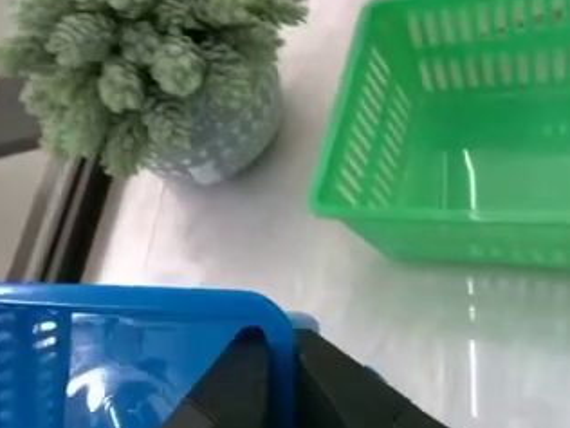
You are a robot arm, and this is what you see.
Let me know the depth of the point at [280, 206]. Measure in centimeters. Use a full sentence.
The point at [280, 206] has a depth from the camera of 30.4 cm.
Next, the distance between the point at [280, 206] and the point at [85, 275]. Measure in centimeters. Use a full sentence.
The vector from the point at [280, 206] to the point at [85, 275] has a length of 12.6 cm.
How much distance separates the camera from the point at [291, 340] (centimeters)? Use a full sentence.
In camera coordinates, the point at [291, 340] has a depth of 9.3 cm.
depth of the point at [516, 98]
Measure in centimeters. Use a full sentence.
The point at [516, 98] is at a depth of 28.1 cm.
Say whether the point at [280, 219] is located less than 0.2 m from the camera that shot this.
no
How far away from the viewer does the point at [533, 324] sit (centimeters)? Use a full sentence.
The camera sees the point at [533, 324] at a depth of 22.6 cm.
